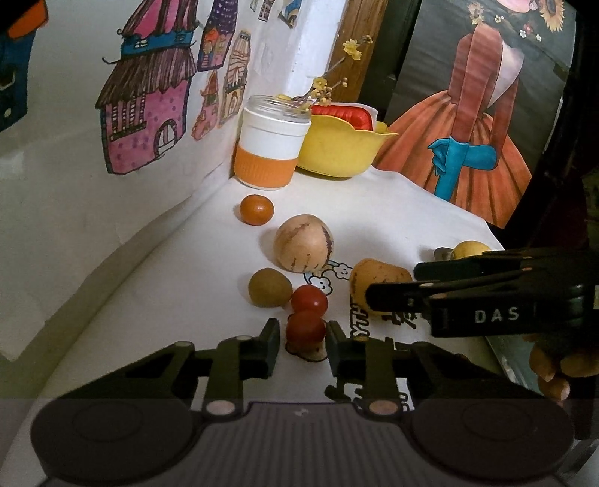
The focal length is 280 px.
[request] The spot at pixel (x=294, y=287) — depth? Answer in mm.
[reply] Its depth is about 212 mm.
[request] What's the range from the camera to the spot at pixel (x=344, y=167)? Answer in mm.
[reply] Roughly 401 mm.
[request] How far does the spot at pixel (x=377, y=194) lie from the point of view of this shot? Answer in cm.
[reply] 43.2 cm, roughly.
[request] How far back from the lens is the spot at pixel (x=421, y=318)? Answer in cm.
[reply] Its depth is about 22.0 cm.
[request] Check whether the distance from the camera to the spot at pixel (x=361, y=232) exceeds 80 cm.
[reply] No
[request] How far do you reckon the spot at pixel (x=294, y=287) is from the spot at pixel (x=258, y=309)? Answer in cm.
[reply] About 3.9 cm apart.
